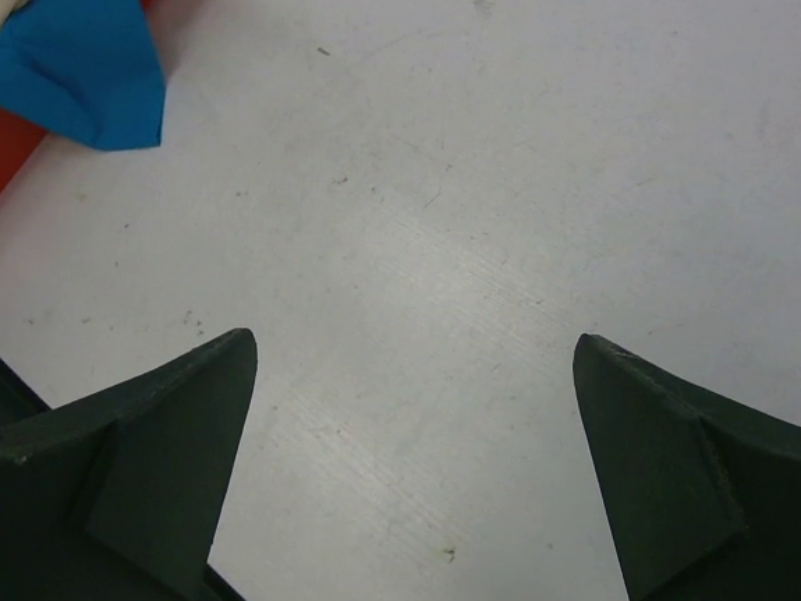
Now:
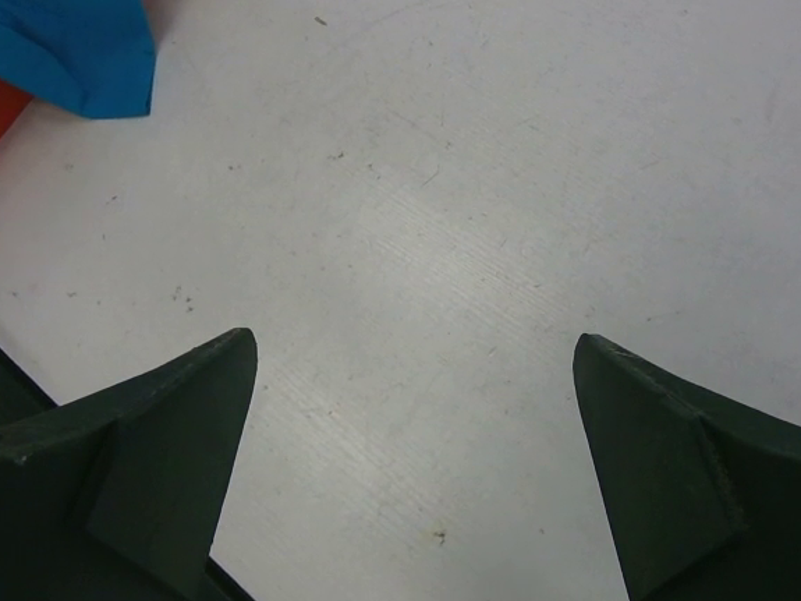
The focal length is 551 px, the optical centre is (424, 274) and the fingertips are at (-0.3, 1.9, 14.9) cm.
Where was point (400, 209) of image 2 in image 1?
[403, 230]
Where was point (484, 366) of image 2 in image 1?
[488, 382]
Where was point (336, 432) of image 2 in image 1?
[344, 451]
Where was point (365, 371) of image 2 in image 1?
[372, 390]
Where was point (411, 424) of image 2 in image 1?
[419, 441]
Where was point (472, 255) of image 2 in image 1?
[475, 273]
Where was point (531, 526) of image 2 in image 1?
[540, 541]
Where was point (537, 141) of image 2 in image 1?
[535, 161]
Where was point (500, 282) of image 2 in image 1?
[503, 299]
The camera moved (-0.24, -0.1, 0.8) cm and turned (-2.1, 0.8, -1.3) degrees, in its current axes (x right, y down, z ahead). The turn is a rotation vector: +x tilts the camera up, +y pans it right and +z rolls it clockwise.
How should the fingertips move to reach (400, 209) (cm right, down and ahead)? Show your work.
In image 1: (403, 230)
Lens distortion: small
Corrected for the turn = (403, 230) rotated by (2.1, -0.8, 1.3) degrees = (396, 209)
Parallax in x = 396 - 400 = -4 px, too small to triangulate
Depth by eye ≈ 37.7 cm
Right of the camera = (x - centre x) × depth / focal length = (400 - 424) × 37.7 / 551 = -1.6 cm
Down from the camera = (y - centre y) × depth / focal length = (209 - 274) × 37.7 / 551 = -4.4 cm
From the fingertips = (right, down, depth) - fingertips = (-1.6, -4.4, 37.7) - (-0.3, 1.9, 14.9) = (-1.3, -6.3, 22.8) cm
Between the fingers? no
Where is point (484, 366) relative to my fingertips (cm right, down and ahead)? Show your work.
In image 1: (488, 382)
Lens distortion: small
Corrected for the turn = (488, 382) rotated by (2.1, -0.8, 1.3) degrees = (478, 362)
Parallax in x = 478 - 484 = -6 px, too small to triangulate
Depth by eye ≈ 34.7 cm
Right of the camera = (x - centre x) × depth / focal length = (484 - 424) × 34.7 / 551 = 3.8 cm
Down from the camera = (y - centre y) × depth / focal length = (366 - 274) × 34.7 / 551 = 5.8 cm
From the fingertips = (right, down, depth) - fingertips = (3.8, 5.8, 34.7) - (-0.3, 1.9, 14.9) = (4.1, 3.9, 19.8) cm
Between the fingers? no
